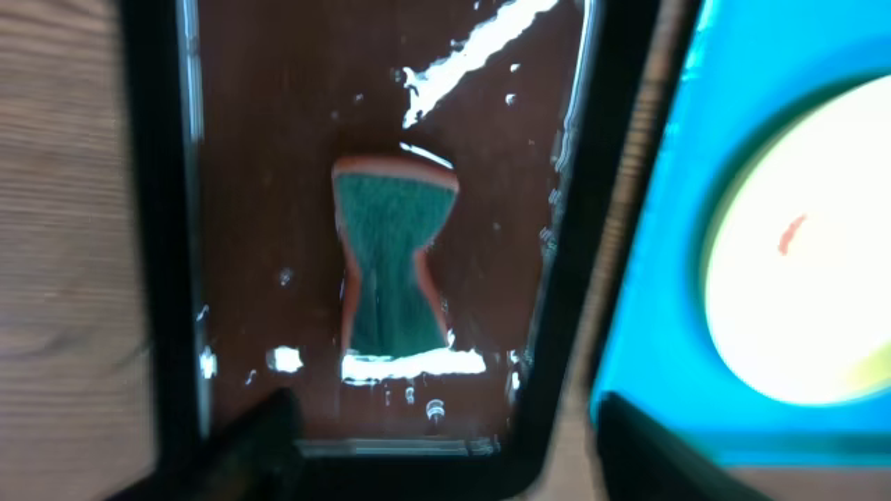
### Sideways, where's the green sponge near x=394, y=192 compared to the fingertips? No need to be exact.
0.02 m left, approximately.

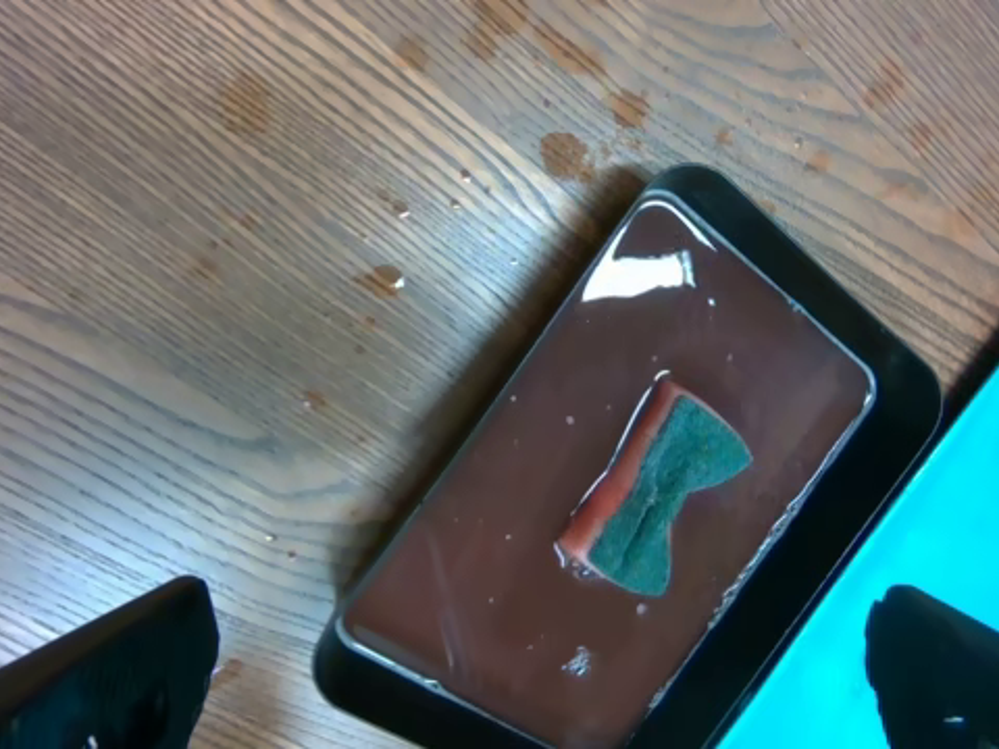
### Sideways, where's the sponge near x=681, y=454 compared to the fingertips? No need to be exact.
0.06 m right, approximately.

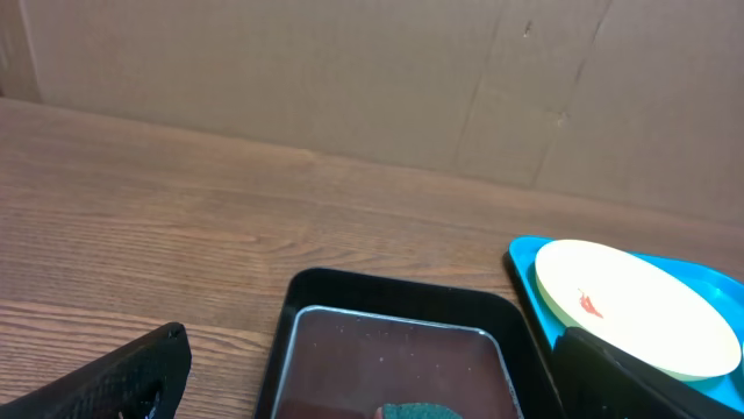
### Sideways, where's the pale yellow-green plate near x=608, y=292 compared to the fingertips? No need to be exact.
0.26 m right, approximately.

